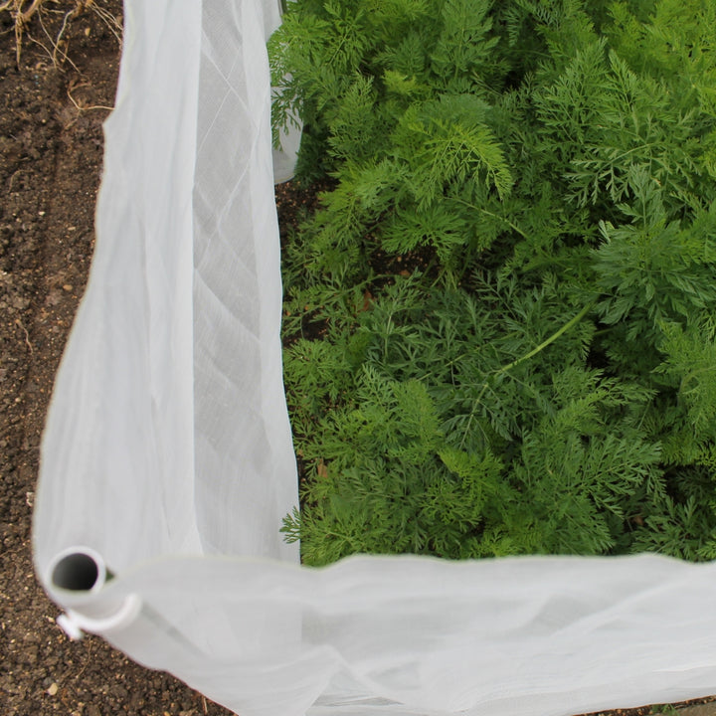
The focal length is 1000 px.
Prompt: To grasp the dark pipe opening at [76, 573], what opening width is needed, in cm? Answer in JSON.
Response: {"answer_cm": 3.0}

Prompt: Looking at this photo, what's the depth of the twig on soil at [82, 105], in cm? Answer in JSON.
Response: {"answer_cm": 134.8}

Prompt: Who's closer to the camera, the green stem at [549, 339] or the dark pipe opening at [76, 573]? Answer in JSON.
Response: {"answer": "dark pipe opening"}

